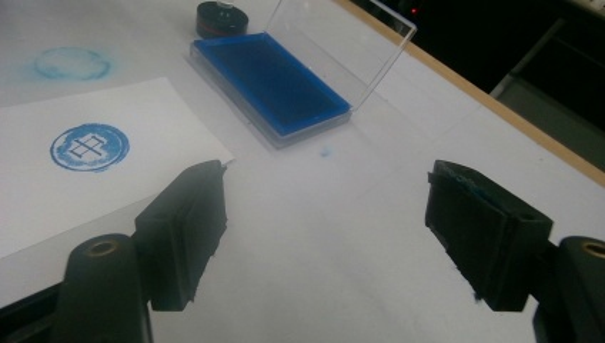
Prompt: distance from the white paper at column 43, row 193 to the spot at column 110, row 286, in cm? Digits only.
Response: 15.9

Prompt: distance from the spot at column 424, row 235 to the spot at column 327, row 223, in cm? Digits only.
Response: 7.6

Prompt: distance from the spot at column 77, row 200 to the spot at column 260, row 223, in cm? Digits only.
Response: 10.3

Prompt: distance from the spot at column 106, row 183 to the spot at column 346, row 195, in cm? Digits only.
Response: 15.7

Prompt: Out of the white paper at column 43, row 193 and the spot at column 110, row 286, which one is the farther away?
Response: white paper at column 43, row 193

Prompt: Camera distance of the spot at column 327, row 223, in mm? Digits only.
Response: 209

